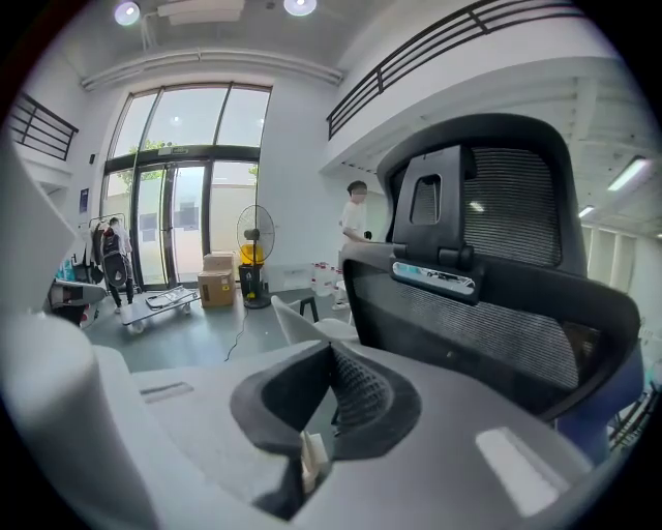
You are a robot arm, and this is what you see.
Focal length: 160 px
Which is closest to the camera between the point at (348, 194) and the point at (364, 155)?

The point at (364, 155)

Distance of the point at (308, 301) relative to the point at (348, 194)?

3.09 m

Compute the depth of the point at (339, 332) in camera coordinates.

0.94 m

Can you tell how far the point at (308, 301) is from the camera?

1.02 m

I'd like the distance from the camera to the point at (350, 120).

1.94 m

Report the depth value at the point at (320, 164).

2.99 m

